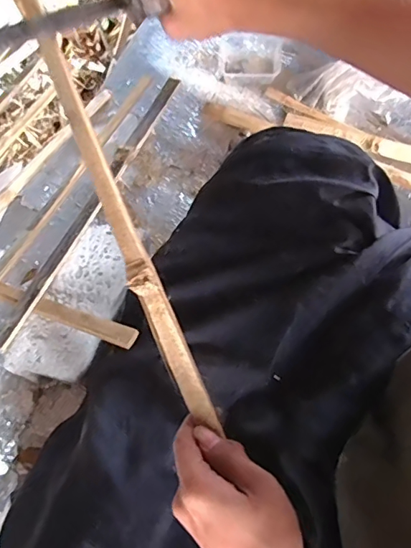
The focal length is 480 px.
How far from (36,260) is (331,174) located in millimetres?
470

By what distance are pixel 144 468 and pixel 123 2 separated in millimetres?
440

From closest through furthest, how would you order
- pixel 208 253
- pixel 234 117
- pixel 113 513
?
pixel 113 513, pixel 208 253, pixel 234 117

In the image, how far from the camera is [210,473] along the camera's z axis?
333 mm

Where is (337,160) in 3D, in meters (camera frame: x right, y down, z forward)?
(0.148, -0.127, 0.534)

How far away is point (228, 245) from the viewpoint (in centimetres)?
56.7

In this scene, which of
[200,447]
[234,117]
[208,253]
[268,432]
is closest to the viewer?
[200,447]

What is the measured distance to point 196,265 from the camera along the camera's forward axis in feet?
1.94

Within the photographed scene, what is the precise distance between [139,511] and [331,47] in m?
0.46

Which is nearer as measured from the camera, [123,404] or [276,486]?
[276,486]

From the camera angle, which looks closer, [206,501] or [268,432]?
[206,501]

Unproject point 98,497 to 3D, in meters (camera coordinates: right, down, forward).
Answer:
(-0.108, 0.225, 0.479)

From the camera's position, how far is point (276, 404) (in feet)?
1.75

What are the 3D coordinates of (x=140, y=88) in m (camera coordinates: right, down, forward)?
(-0.113, -0.322, 0.836)

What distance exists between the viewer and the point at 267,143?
1.919 feet

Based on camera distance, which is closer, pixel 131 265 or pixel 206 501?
pixel 206 501

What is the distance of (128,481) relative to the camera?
1.593 feet

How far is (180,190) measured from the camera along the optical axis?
0.80 m

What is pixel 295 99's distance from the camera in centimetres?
81.0

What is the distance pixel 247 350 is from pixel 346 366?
0.366 ft

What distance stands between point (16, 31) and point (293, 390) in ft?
1.41

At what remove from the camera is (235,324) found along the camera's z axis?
1.824 feet

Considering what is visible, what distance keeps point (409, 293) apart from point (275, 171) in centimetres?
20.2
